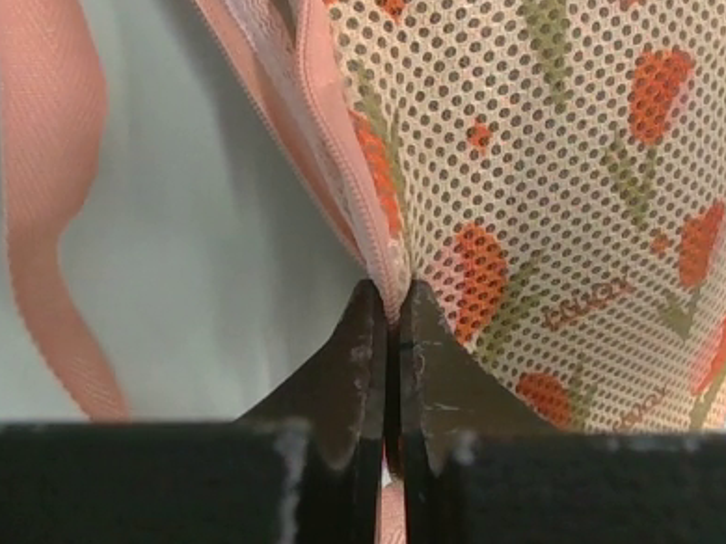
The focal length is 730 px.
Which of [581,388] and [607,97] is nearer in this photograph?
[607,97]

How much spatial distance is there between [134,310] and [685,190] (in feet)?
0.46

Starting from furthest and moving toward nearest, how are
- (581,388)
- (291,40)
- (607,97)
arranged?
(581,388), (607,97), (291,40)

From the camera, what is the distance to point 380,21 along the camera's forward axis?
0.14 m

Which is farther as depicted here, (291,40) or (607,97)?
(607,97)

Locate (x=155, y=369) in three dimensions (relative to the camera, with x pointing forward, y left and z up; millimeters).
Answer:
(165, 45, -21)

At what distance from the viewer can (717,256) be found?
201 mm

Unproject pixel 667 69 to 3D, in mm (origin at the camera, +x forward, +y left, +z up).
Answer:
(171, -75, 50)

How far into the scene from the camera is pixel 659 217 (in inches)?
7.31

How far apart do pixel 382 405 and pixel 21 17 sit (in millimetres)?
96

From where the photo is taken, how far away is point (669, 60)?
0.560ft

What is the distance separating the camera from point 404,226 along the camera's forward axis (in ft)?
0.49

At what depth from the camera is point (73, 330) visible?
15.1cm

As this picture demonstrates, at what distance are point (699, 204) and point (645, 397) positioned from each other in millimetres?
58

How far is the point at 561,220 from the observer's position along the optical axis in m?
0.17

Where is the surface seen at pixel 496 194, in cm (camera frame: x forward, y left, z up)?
(16.6, -3.1, 1.8)

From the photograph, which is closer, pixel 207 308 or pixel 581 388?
pixel 207 308

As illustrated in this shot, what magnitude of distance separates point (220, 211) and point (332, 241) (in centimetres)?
3.0

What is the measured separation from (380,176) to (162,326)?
0.196ft

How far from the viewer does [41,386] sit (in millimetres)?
152

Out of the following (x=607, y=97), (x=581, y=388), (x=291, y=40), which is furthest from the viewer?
(x=581, y=388)

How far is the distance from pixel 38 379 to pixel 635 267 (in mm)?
144

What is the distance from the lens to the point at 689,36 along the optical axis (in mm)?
171
